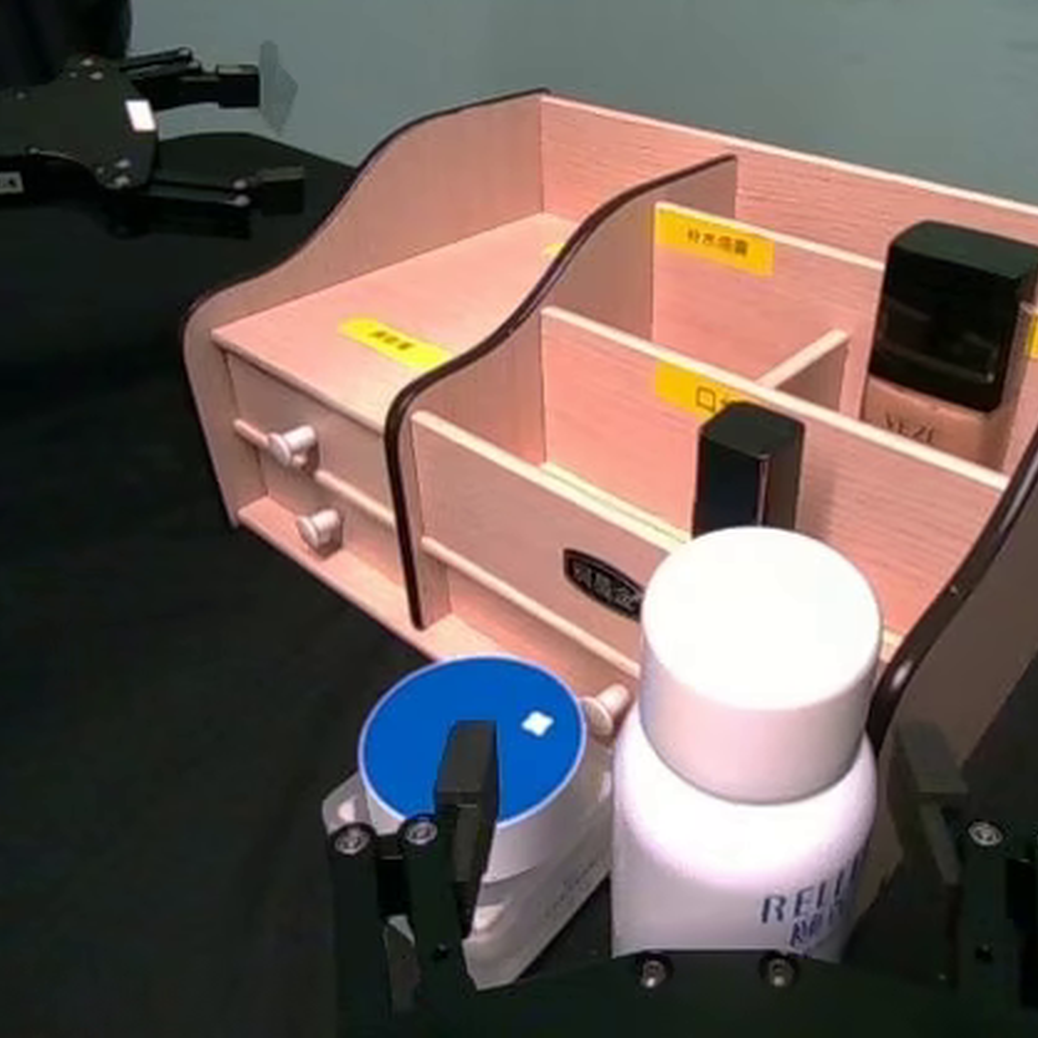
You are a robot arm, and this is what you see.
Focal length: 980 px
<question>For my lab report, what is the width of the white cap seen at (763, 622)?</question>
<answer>about 1.3 inches</answer>
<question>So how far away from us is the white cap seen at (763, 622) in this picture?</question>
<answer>about 5.5 inches</answer>
